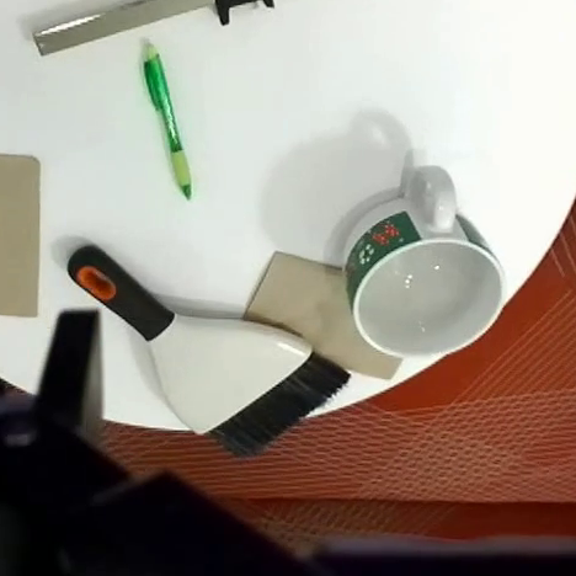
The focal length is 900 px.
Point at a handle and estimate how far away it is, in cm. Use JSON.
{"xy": [96, 271], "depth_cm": 75.6}
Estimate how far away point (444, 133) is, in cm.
72.0
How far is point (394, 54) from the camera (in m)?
0.679
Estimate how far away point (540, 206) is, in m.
0.766
